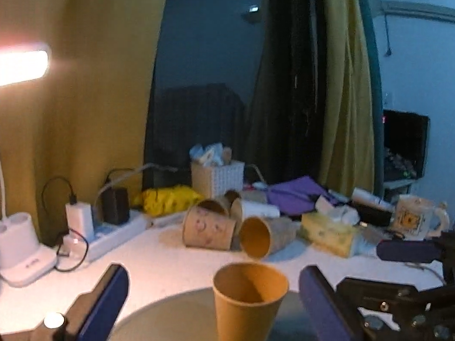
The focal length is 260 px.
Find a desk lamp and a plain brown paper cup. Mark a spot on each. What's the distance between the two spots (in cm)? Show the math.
Desk lamp: at (22, 259), depth ≈ 33.5 cm
Plain brown paper cup: at (261, 235), depth ≈ 43.1 cm
Difference in the image plane ≈ 39.2 cm
Depth difference = 43.1 - 33.5 = 9.6 cm
Straight-line distance = √(difference in the image plane² + depth difference²) = √(39.2² + 9.6²) = 40.4 cm
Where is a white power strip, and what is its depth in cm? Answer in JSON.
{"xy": [110, 235], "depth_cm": 44.0}
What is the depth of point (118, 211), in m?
0.471
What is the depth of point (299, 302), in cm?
31.2
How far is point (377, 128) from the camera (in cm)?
105.4
